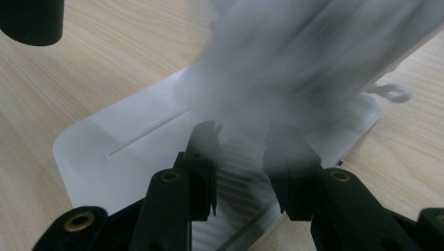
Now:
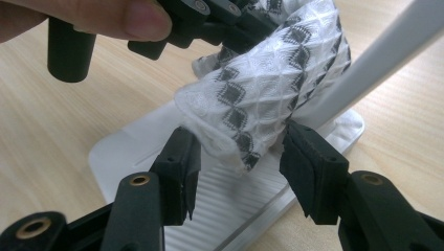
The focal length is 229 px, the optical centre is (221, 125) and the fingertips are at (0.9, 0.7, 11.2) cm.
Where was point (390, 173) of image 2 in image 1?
[409, 164]
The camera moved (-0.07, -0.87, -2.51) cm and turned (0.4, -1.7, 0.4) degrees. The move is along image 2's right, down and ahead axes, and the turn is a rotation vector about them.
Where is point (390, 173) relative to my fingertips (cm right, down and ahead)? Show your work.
Match in image 1: (409, 164)
Lens distortion: small
Without the rotation = (409, 164) rotated by (-0.4, 1.7, -0.4) degrees = (421, 165)
Shift in x = 421 - 390 = 31 px
Pixels from centre = 421 - 221 = 200 px
Depth = (focal length * move right - pixels from centre * move ahead) / shift = (229 * (-0.07) - 200 * (-2.51)) / 31 = (-16.03 - (-502)) / 31 = 485.97 / 31 = 15.7 cm
Right of the camera = (x - centre x) * depth / focal length = (390 - 221) * 15.7 / 229 = 11.6 cm
Down from the camera = (y - centre y) * depth / focal length = (173 - 125) * 15.7 / 229 = 3.3 cm
From the fingertips = (right, down, depth) - fingertips = (11.6, 3.3, 15.7) - (0.9, 0.7, 11.2) = (10.7, 2.6, 4.5) cm
Is that point where the fingertips would close? no
